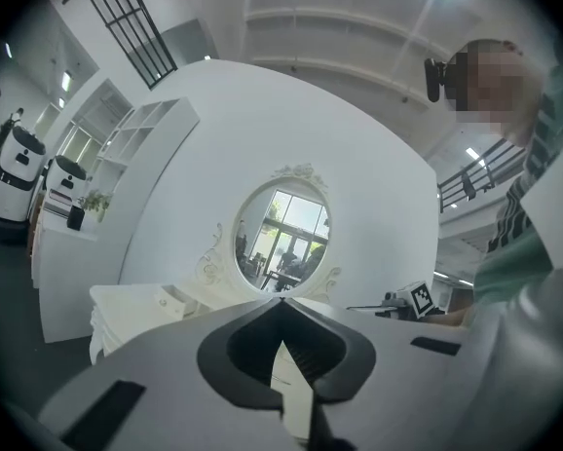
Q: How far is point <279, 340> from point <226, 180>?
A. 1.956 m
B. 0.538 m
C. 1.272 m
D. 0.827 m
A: D.
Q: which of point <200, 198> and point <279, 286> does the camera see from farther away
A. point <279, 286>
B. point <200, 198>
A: B.
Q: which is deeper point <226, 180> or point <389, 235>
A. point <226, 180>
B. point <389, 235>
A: A.
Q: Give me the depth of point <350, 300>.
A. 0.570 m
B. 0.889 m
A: A.
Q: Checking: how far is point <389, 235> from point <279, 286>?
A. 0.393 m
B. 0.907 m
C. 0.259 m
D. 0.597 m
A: D.
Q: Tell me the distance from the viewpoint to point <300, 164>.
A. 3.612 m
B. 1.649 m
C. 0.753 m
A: C.
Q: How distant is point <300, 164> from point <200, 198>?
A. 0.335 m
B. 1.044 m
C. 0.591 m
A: C.
